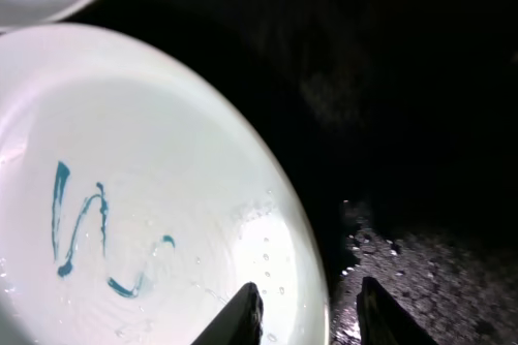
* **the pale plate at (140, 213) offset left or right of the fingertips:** 63 mm to the left
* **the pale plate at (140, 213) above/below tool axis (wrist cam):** 7 mm up
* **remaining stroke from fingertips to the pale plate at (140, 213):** 42 mm
